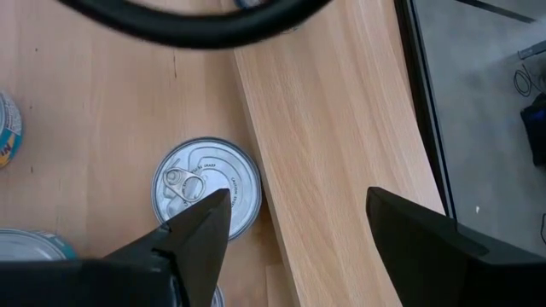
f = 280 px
Right or left: which way to slide the gripper toward the silver-lidded can at (207, 165)?
(A) left
(B) right
A
What do the fingertips have to move, sideways, up/down and forward/back, to reach the silver lid at (23, 246)?
(A) left: 162 millimeters / down: 56 millimeters / forward: 40 millimeters
(B) left: 162 millimeters / up: 56 millimeters / forward: 40 millimeters
(C) right: 162 millimeters / down: 56 millimeters / forward: 40 millimeters
(D) right: 162 millimeters / up: 56 millimeters / forward: 40 millimeters
A
fingertips to the silver-lidded can at (207, 165), forward component along the tool axis only?
(A) 110 millimeters
(B) 63 millimeters
(C) 192 millimeters
(D) 337 millimeters
A
